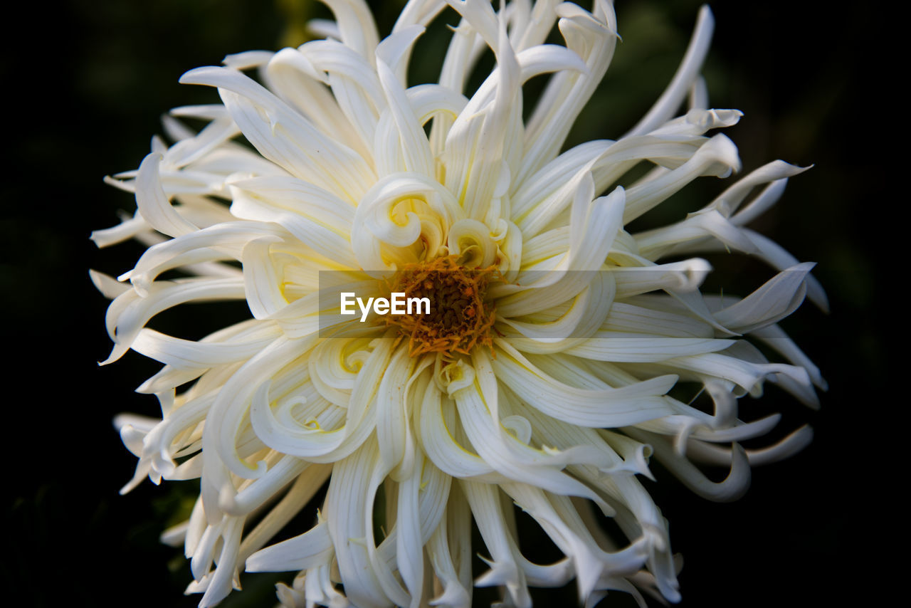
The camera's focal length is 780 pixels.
What's the distance to the flower disc floret @ (446, 306) from the camera position? Give it in inches. Reply in plain English.
Relative to the camera, the flower disc floret @ (446, 306) sits at a depth of 5.1 inches.
How wide is the flower disc floret @ (446, 306), so I know how far to open the claw? Give it in inches. Reply in plain English.
The width of the flower disc floret @ (446, 306) is 0.7 inches.
